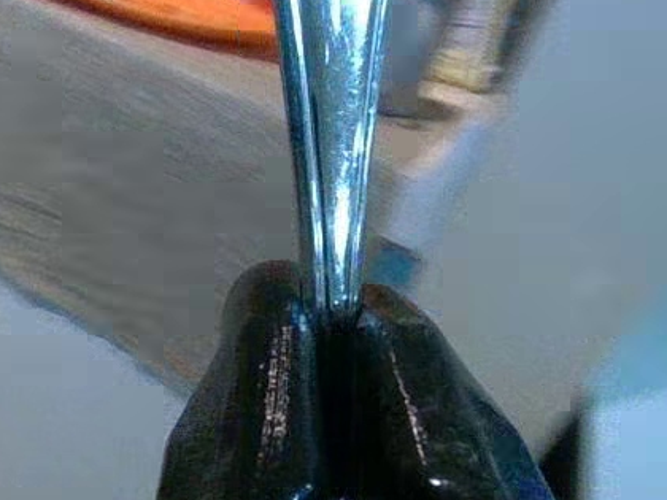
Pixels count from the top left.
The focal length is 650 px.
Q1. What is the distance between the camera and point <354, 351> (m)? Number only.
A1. 0.082

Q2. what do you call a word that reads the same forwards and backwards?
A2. It's called a palindrome.

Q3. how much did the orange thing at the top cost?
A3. Can't tell the price of the orange thing from a photo.

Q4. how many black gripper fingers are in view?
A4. Two fingers

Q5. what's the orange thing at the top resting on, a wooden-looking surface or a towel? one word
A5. Surface

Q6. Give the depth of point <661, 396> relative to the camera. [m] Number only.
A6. 0.368

